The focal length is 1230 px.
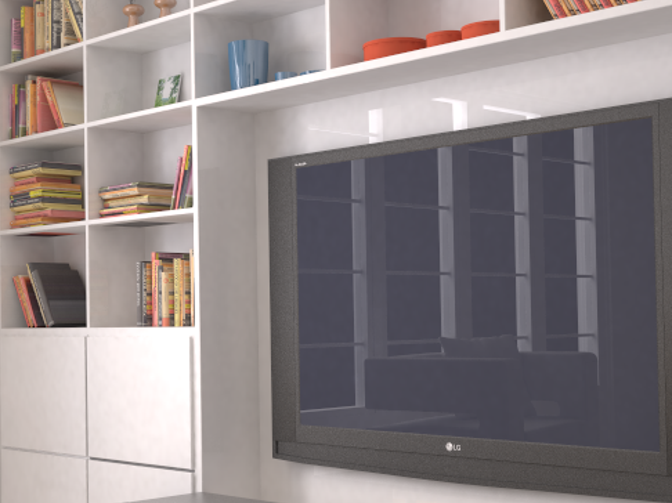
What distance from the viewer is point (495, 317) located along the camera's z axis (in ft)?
12.1

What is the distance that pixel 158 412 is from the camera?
14.6 feet

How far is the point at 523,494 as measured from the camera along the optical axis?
3.70 meters

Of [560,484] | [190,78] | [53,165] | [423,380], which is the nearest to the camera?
[560,484]

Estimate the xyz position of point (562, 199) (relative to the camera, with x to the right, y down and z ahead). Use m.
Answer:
(0.64, -0.15, 3.55)

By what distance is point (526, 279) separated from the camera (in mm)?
3623

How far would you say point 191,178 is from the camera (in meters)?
4.47

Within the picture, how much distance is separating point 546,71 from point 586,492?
4.04 feet

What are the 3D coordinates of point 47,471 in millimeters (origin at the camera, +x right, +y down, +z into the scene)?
(-1182, 905, 4945)

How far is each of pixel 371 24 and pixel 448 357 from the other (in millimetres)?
1127

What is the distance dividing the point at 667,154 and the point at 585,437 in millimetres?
812

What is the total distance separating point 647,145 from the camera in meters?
3.37

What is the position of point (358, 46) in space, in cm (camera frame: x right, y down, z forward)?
(7, -67, 401)

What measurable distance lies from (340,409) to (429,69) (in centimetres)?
116

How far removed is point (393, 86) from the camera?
13.4ft

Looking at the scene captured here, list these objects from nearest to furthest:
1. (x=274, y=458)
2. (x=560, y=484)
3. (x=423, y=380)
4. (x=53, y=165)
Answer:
(x=560, y=484), (x=423, y=380), (x=274, y=458), (x=53, y=165)

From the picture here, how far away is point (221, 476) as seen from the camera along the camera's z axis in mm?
4360

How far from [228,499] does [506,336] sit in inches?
44.6

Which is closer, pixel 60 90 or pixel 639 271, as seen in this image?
pixel 639 271

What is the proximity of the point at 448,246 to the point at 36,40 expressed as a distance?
2.27 m

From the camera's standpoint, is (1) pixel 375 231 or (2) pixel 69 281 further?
(2) pixel 69 281

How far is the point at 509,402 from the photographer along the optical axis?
3650 mm
